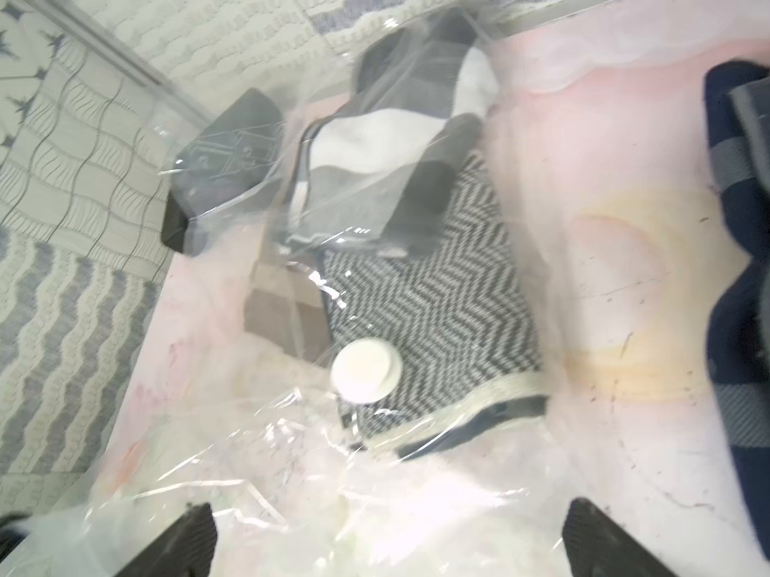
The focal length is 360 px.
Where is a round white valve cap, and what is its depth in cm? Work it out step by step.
Position in the image: (369, 365)
Endpoints: (331, 370), (401, 370)
Apparent size = 401 - 331 = 70 px
Physical size: about 5.6 cm
Distance = focal length * physical size / apparent size = 360 * 5.6 / 70 = 28.8 cm
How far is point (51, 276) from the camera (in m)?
0.60
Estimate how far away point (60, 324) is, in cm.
61.9
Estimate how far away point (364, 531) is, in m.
0.33
